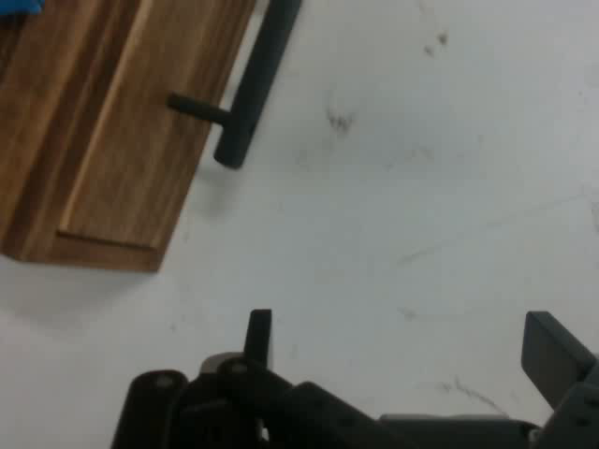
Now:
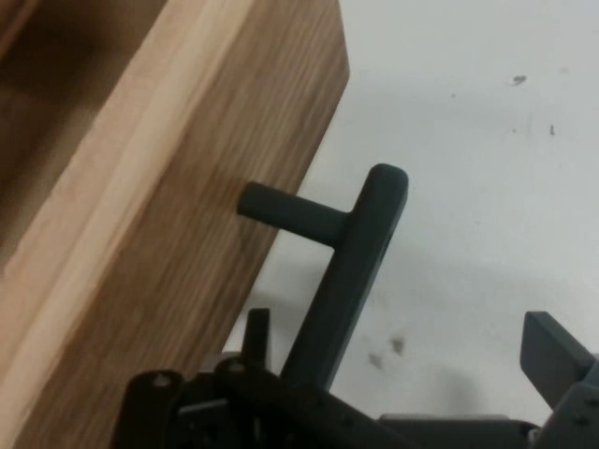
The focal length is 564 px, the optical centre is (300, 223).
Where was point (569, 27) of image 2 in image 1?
out of view
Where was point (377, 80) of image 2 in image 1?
out of view
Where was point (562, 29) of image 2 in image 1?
out of view
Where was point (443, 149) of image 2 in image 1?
out of view
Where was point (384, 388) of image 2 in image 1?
[432, 72]
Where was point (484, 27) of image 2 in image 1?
out of view
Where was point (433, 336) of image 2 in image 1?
[463, 36]
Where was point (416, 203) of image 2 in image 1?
out of view
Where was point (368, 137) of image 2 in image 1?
out of view
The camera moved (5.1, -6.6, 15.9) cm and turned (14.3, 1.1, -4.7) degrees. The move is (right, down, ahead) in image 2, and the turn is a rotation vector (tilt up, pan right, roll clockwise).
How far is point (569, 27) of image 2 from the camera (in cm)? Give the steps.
Match in image 1: out of view, so can't triangulate
Estimated depth ≈ 29.0 cm
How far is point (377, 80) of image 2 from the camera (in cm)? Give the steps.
Match in image 1: out of view, so can't triangulate
Estimated depth ≈ 30.0 cm
